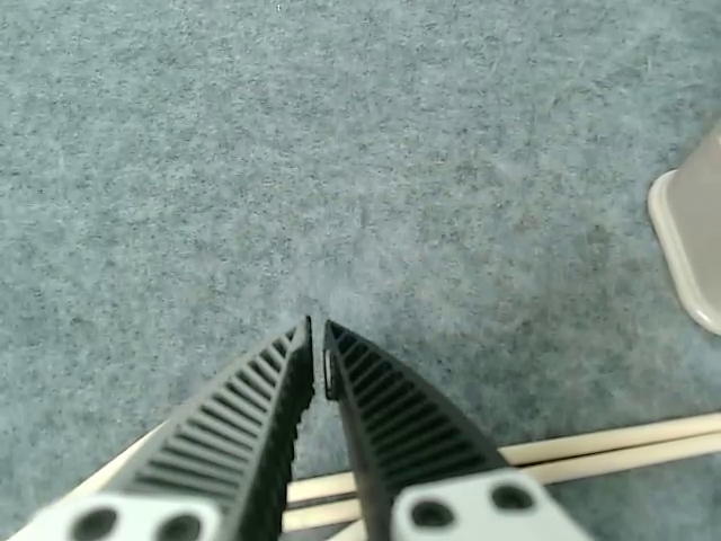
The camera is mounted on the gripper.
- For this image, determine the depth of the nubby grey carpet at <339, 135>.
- Its depth is about 0.225 m.
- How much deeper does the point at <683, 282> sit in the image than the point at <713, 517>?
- Estimated 0.031 m.
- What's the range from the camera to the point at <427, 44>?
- Maybe 0.247 m.
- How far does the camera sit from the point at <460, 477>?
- Roughly 0.076 m.
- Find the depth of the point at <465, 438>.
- Close to 0.085 m.
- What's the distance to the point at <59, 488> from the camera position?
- Roughly 0.168 m from the viewpoint.
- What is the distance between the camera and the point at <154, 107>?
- The depth is 0.237 m.
